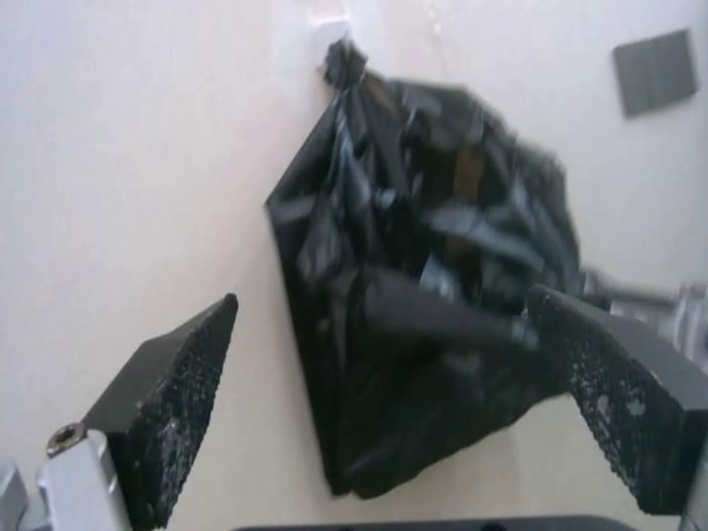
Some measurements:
Question: What's the depth of the point at [109, 186] in this frame?
A: 68cm
B: 36cm
C: 18cm
D: 10cm
Answer: B

Question: What's the camera depth reading for the point at [46, 178]?
A: 73cm
B: 34cm
C: 156cm
Answer: B

Question: Give the 3D distance separating the point at [61, 198] and the point at [96, 259].
A: 11cm
B: 5cm
C: 44cm
D: 22cm
Answer: B

